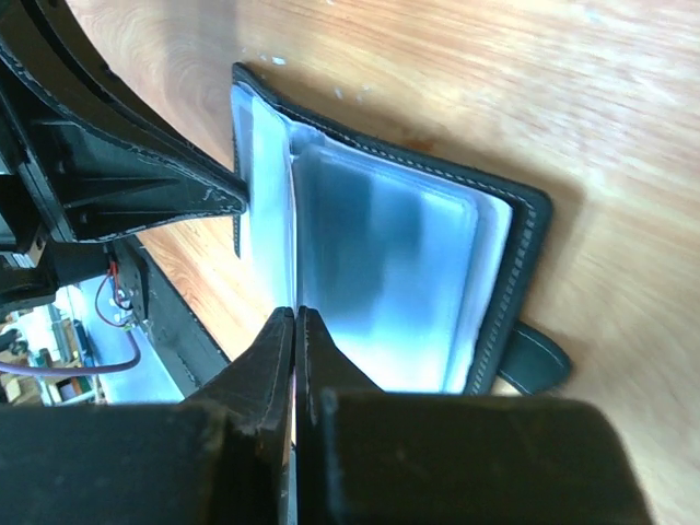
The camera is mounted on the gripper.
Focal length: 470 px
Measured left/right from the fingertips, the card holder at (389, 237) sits 3.7 cm right.
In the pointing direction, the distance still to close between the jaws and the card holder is 2.1 cm.
